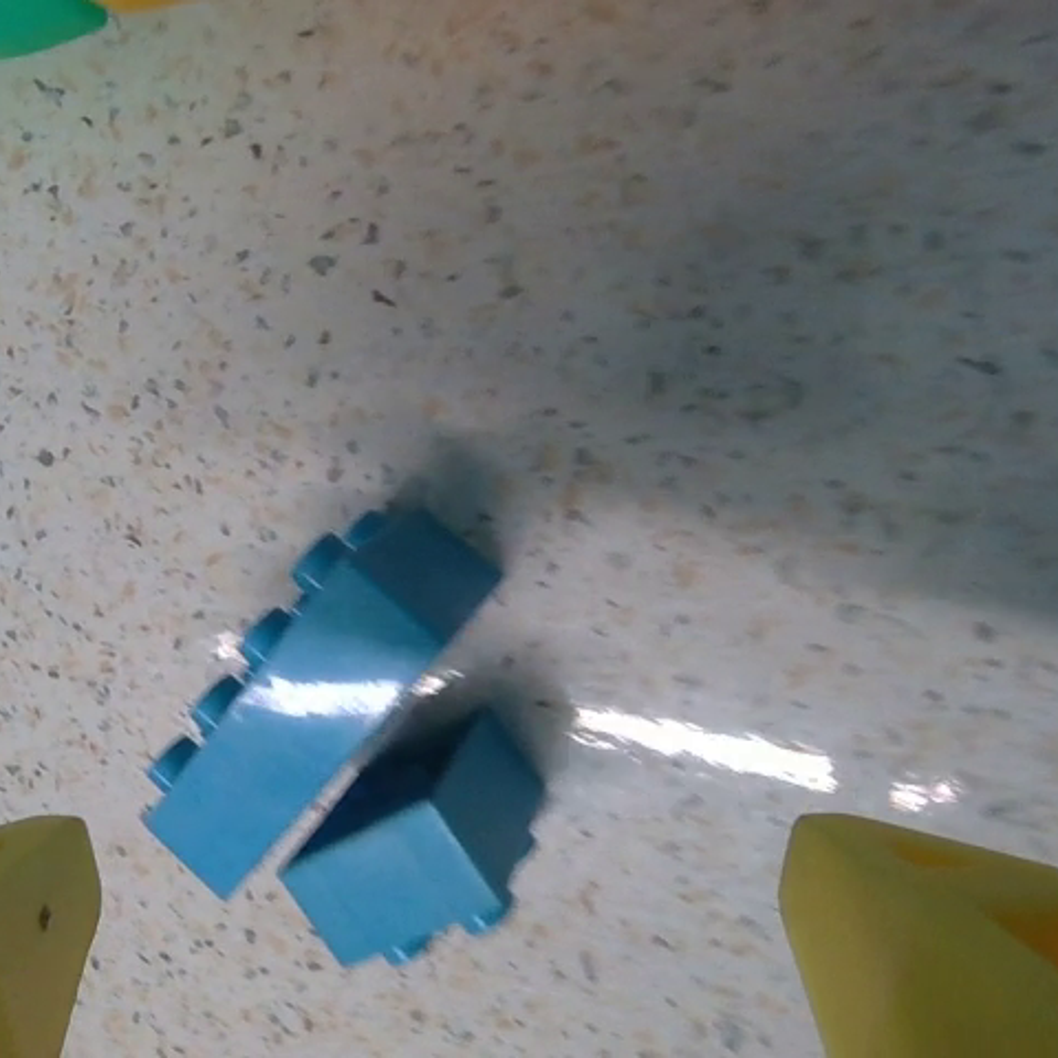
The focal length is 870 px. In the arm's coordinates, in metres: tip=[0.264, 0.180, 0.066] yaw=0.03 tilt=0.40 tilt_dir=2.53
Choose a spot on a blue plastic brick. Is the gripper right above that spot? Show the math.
Blue plastic brick: at (393, 585)
Going straight down, the gripper lands at: (545, 671)
Offset right in the picture ≈ -0.016 m
Offset up in the picture ≈ 0.022 m
Picture right, in the arm's axes = (cos(yaw), sin(yaw)) = (cos(0.03), sin(0.03)) = (1.000, 0.030)
Picture up, in the arm's axes = (-sin(yaw), cos(yaw)) = (-0.030, 1.000)
Move = offset right · picture right + offset up · picture up = -0.016 · (1.000, 0.030) + 0.022 · (-0.030, 1.000) = (-0.017, 0.022) m
New position = tip + move = (0.264, 0.180) + (-0.017, 0.022) = (0.247, 0.202) m
Distance to move = √((-0.017)² + 0.022²) = 0.028 m
Lined up (within 0.02 m)? 0.028 ≥ 0.02, so no
